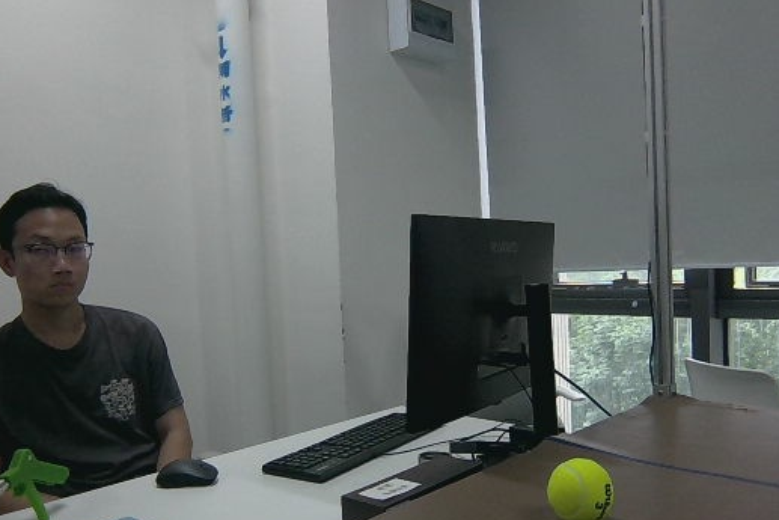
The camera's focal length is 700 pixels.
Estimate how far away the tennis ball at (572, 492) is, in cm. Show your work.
True size ≈ 6.5 cm
Opposite edges: (547, 492), (612, 492)
Size in pixels = 612 − 547 = 65 px
Depth = focal length × true size ÷ size in pixels = 700 × 6.5 ÷ 65 = 70.0 cm
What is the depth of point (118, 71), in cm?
241.6
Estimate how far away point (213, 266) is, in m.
2.593
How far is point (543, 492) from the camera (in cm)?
83.1
